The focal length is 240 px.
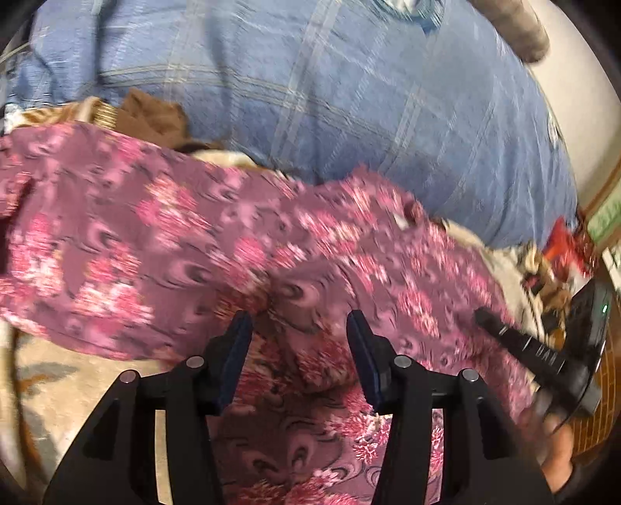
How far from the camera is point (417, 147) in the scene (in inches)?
11.30

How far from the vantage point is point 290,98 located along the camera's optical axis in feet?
0.752

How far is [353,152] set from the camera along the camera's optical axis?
0.283m

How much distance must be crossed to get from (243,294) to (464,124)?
0.389 m

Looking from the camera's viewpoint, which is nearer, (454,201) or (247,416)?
(247,416)

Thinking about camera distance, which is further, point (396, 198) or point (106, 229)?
point (396, 198)

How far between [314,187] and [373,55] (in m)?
0.190

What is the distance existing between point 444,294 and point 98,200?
1.076 ft

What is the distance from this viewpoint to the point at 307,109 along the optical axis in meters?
0.240

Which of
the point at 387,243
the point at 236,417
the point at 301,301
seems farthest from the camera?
the point at 387,243

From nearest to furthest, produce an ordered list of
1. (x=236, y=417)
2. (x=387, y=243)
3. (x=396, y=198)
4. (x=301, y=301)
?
(x=236, y=417), (x=301, y=301), (x=387, y=243), (x=396, y=198)

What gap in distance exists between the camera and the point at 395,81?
229 millimetres

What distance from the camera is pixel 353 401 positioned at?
0.135 m

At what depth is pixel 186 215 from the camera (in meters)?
0.163

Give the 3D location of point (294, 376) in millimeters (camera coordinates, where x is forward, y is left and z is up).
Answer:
(139, 4, -78)

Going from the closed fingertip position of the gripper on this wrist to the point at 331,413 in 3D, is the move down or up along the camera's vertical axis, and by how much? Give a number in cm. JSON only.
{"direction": "down", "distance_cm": 6.5}

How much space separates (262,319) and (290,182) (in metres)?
0.143

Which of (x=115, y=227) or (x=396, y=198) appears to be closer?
(x=115, y=227)

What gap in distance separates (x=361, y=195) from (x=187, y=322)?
0.778 ft

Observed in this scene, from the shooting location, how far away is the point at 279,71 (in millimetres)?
210

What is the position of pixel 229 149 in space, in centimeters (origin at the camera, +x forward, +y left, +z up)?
(25.4, 8.3, 12.2)

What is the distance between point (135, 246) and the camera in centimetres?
12.6

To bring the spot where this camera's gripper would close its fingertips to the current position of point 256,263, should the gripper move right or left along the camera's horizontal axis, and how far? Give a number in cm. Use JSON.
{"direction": "left", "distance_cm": 3.1}

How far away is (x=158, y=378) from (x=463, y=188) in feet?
1.510

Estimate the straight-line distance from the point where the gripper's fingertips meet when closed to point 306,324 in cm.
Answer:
2.0

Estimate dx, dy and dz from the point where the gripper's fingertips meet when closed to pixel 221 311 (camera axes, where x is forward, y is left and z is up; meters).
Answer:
(0.009, 0.049, -0.001)

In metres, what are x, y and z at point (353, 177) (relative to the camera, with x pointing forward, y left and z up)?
(0.289, -0.067, 0.097)
